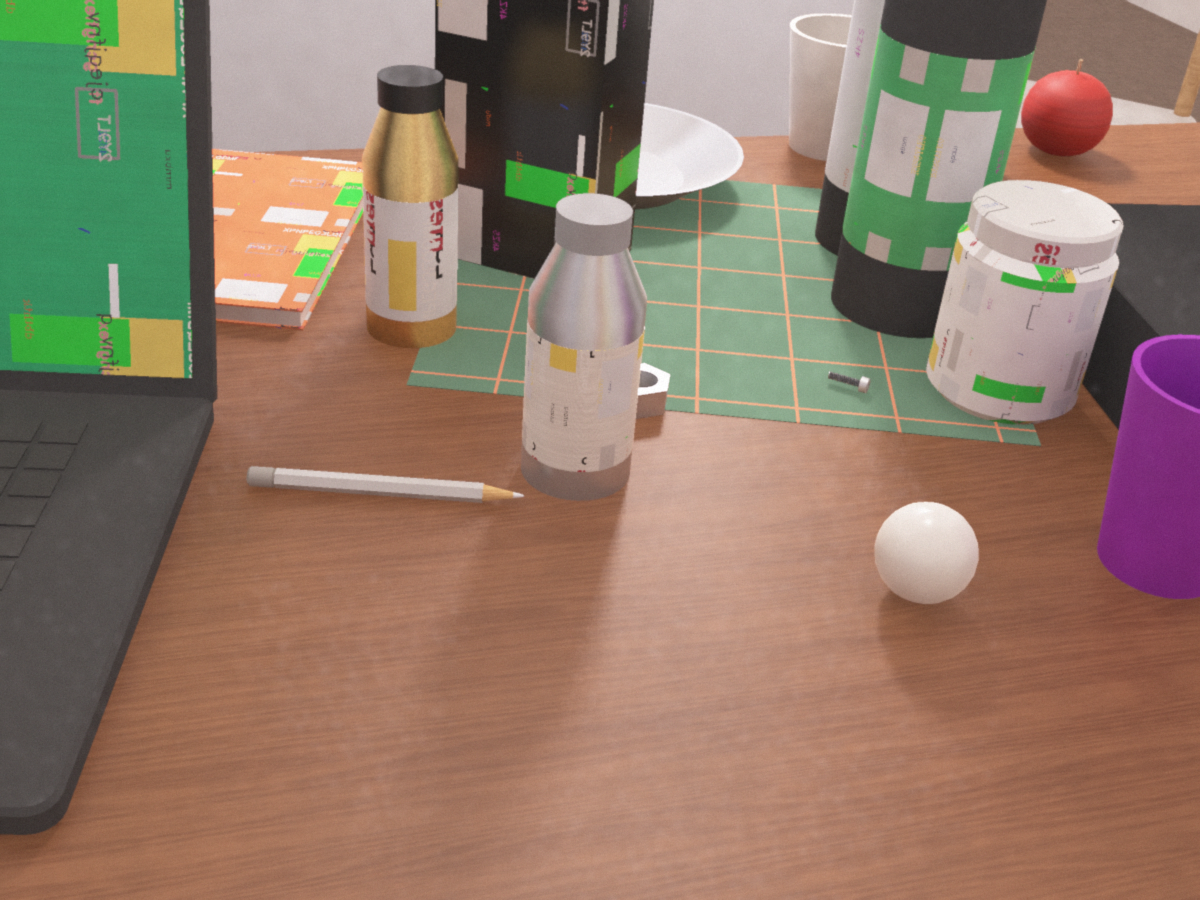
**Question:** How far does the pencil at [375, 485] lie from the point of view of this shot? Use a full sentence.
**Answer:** From the lens, the pencil at [375, 485] is about 570 mm away.

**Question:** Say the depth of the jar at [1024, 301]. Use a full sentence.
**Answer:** The camera is separated from the jar at [1024, 301] by 617 mm.

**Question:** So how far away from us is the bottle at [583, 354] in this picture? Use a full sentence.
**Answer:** The depth of the bottle at [583, 354] is 542 mm.

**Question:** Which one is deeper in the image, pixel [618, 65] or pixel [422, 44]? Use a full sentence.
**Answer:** Comparing pixel [618, 65] and pixel [422, 44], the more distant object is pixel [422, 44].

